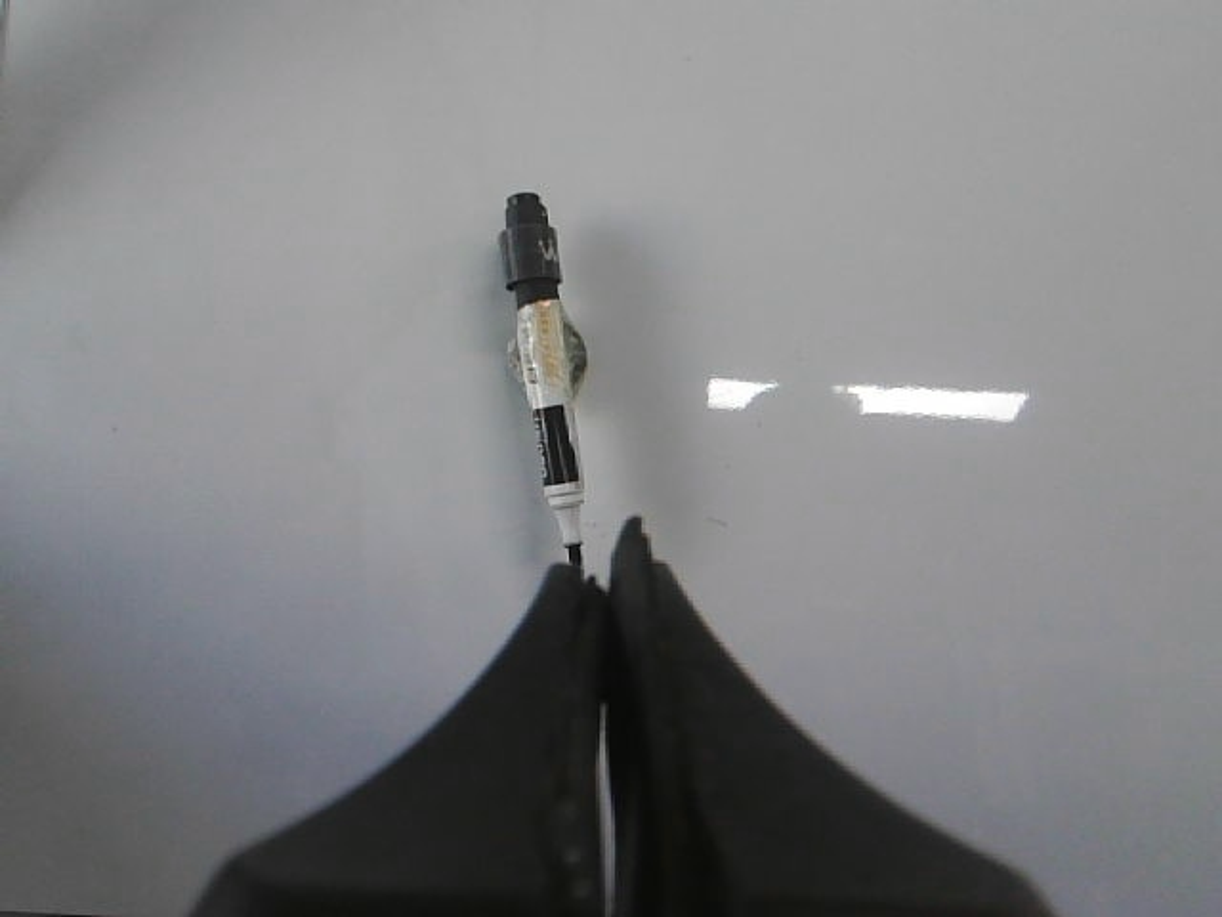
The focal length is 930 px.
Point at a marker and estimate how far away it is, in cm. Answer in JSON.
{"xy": [548, 342], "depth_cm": 33.9}
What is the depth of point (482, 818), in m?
0.065
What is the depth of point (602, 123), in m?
0.372
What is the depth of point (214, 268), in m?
0.371
